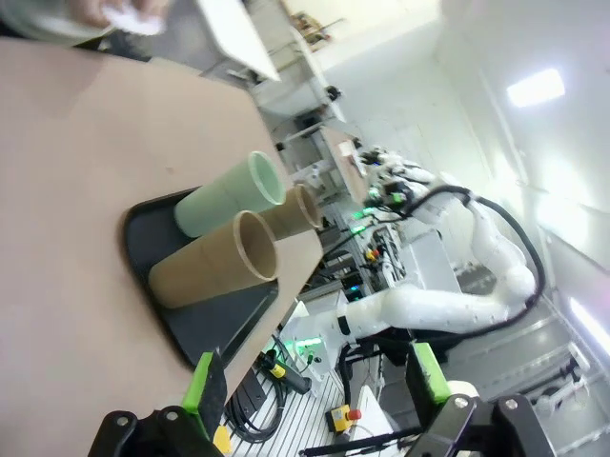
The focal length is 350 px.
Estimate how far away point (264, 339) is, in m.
0.616
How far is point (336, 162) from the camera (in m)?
2.177
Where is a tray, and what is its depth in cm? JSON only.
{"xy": [200, 327], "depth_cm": 47.3}
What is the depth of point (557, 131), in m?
2.333
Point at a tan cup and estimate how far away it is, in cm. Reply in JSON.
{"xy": [232, 259], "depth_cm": 35.5}
